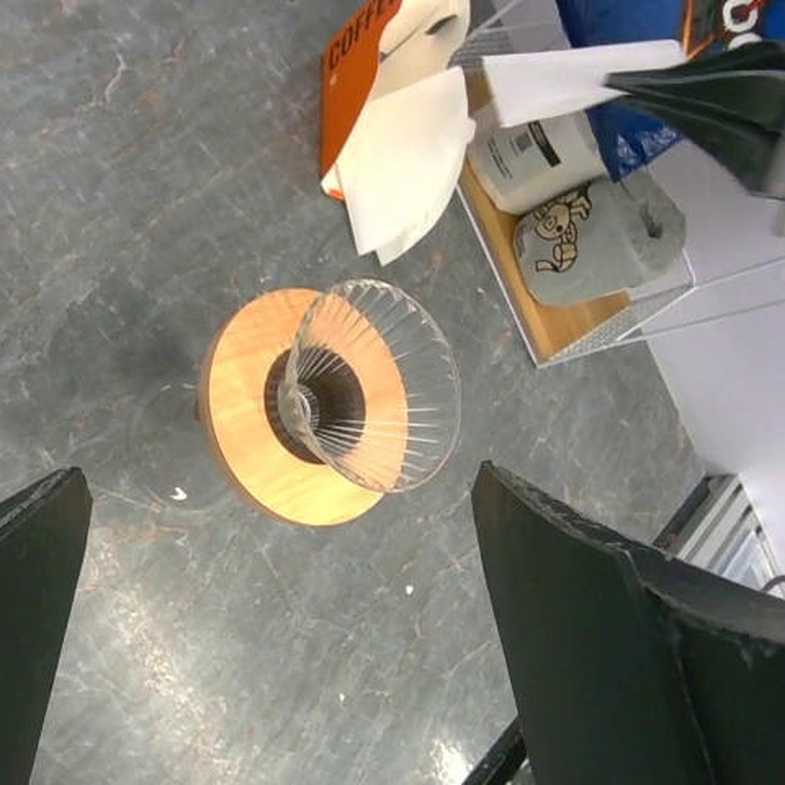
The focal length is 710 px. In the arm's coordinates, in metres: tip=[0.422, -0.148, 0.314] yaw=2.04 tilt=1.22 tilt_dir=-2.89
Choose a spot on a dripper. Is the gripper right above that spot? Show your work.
Dripper: at (370, 385)
Going straight down, the gripper lands at: (10, 555)
Offset right in the image ≈ 0.140 m
Offset up in the image ≈ 0.082 m
Image right, in the arm's axes = (cos(yaw), sin(yaw)) = (cos(2.04), sin(2.04)) = (-0.452, 0.892)
Image up, in the arm's axes = (-sin(yaw), cos(yaw)) = (-0.892, -0.452)
Move = offset right × image right + offset up × image up = 0.140 × (-0.452, 0.892) + 0.082 × (-0.892, -0.452) = (-0.136, 0.088) m
New position = tip + move = (0.422, -0.148) + (-0.136, 0.088) = (0.286, -0.060) m
Distance to move = √((-0.136)² + 0.088²) = 0.162 m
Lined up (within 0.02 m)? 0.162 ≥ 0.02, so no
